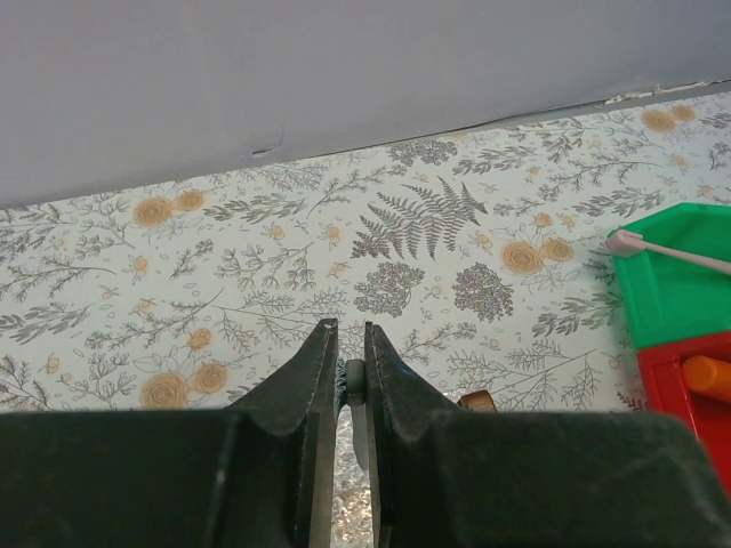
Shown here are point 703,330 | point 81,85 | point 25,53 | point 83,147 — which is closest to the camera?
point 703,330

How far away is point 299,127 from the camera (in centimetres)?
50.1

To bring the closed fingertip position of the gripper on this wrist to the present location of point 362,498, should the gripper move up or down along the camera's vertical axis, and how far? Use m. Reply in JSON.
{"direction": "down", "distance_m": 0.151}

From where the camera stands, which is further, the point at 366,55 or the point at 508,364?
the point at 366,55

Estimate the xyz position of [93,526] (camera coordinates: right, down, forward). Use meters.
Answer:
(-0.017, 0.016, 0.029)

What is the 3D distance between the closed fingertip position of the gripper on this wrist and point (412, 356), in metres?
0.26

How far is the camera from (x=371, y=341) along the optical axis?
12.3cm

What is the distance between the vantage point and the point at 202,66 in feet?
1.37

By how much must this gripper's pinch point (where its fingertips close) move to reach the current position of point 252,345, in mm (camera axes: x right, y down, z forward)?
(-92, 42, 253)

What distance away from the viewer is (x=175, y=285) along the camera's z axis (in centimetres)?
43.2

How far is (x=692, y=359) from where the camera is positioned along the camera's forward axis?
1.132 feet

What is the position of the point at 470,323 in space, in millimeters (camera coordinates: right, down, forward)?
(105, 42, 415)

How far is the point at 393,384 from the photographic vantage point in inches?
3.60

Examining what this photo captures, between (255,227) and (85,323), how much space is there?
18.3cm

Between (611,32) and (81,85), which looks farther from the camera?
(611,32)

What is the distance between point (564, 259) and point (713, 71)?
411 mm

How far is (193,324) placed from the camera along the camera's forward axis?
412 mm

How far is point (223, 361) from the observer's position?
15.56 inches

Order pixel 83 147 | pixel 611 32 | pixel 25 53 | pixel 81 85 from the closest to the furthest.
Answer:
pixel 25 53 → pixel 81 85 → pixel 83 147 → pixel 611 32

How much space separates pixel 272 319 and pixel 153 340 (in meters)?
0.11

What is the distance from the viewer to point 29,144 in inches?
17.01

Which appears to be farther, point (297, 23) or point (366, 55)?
point (366, 55)

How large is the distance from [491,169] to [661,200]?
7.42 inches

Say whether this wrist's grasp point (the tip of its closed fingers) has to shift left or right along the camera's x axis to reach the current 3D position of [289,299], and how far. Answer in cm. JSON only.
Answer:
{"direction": "left", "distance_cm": 6.2}

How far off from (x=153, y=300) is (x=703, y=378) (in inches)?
18.38

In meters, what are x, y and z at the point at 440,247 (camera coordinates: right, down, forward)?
(0.085, -0.031, 0.456)

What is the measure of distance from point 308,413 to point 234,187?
45.2 cm
